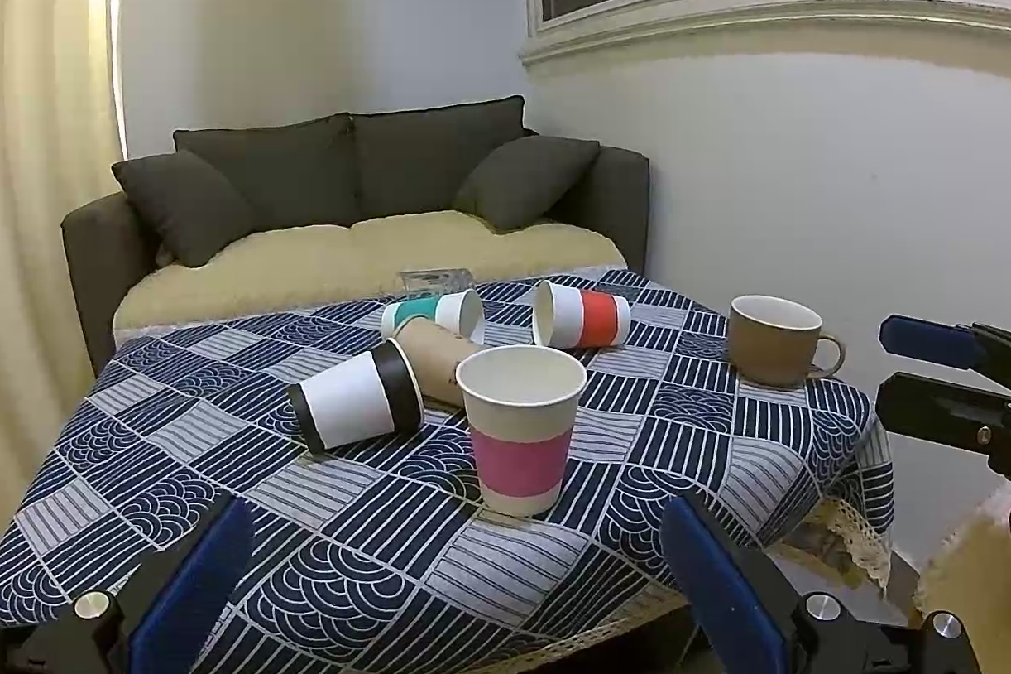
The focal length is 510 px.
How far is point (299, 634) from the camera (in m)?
0.243
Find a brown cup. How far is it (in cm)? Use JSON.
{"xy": [772, 335], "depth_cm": 41.1}
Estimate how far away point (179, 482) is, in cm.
34.1
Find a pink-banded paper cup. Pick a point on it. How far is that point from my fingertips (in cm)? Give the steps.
Where the fingertips would meet: pixel (459, 492), depth: about 13.1 cm
Pink-banded paper cup: pixel (505, 429), depth: about 27.6 cm
Ahead = object depth - fingertip depth = 27.6 - 13.1 = 14.5 cm
Right of the fingertips: about 2.5 cm
Down from the fingertips: about 0.4 cm
Total distance = sqrt(ahead^2 + right^2 + down^2) = sqrt(14.5^2 + 2.5^2 + 0.4^2) = 14.7 cm
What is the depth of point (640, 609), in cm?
32.8
